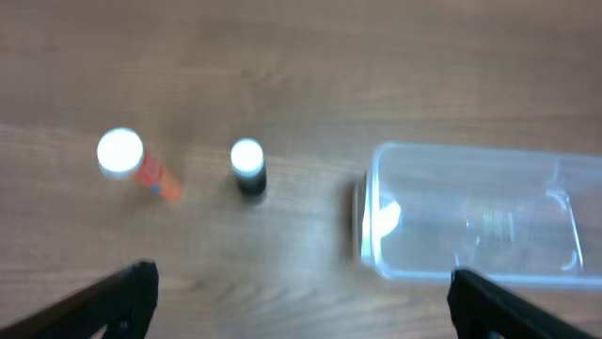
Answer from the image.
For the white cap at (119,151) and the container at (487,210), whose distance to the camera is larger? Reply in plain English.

Given the white cap at (119,151) and the container at (487,210), the farther one from the lens is the container.

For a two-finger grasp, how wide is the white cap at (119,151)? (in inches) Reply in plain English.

The width across the white cap at (119,151) works out to 1.4 in.

